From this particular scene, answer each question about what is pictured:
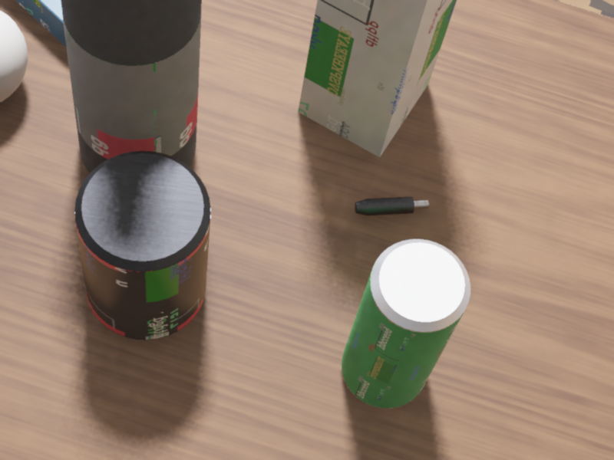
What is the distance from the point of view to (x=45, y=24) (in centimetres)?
86.1

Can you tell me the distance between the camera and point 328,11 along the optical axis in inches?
29.43

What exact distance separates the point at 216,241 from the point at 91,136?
0.10 m

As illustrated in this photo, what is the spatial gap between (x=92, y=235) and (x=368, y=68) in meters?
0.20

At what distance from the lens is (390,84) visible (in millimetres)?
773

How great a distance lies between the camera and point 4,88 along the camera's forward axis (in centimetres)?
80.2

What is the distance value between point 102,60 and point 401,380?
0.24m

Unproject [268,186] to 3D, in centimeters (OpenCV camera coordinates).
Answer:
(-2.5, -2.8, 83.0)

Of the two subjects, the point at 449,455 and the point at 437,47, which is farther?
the point at 437,47

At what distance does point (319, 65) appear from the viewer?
797 mm

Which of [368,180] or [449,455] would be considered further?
[368,180]

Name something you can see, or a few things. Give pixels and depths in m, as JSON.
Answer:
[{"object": "can", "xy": [404, 322], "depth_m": 0.653}]

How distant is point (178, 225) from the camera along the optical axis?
2.260 ft

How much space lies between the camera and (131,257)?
678 mm

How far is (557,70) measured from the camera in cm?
89.3

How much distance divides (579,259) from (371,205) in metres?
0.14

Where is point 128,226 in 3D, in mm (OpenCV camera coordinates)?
(-96, -2, 686)

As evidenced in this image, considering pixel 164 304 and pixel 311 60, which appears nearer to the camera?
pixel 164 304
